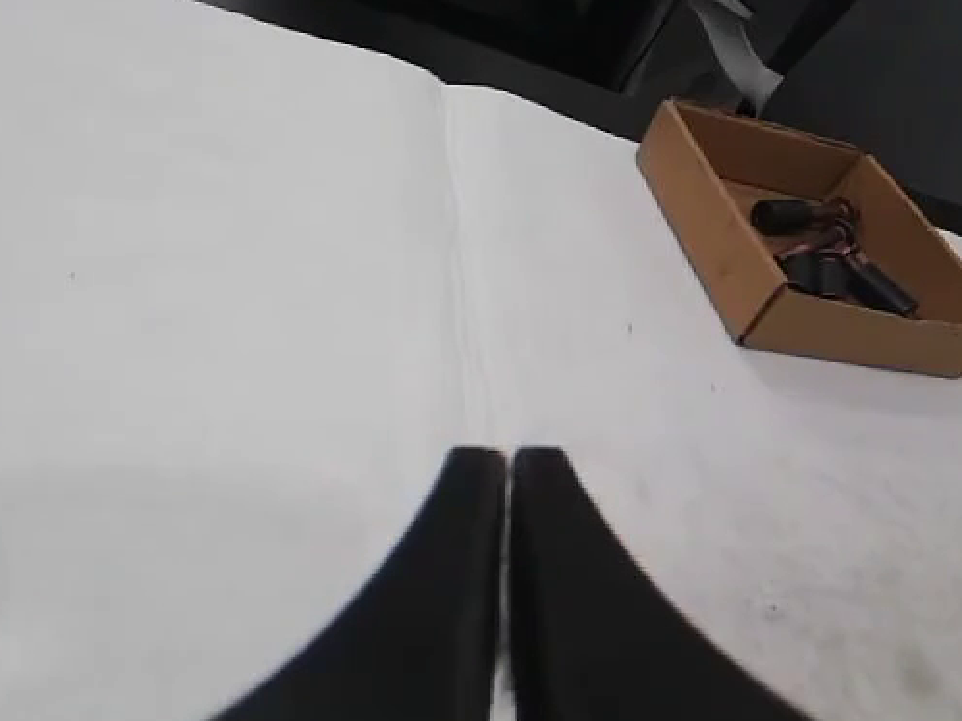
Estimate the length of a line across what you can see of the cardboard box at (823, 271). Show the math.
Real span ≈ 18.5 cm
Edge pixels: (679, 102), (906, 369)
Span in pixels = √((906 − 679)² + (369 − 102)²) = 350 px
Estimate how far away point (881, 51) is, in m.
1.15
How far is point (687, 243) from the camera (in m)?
0.47
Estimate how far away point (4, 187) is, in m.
0.33
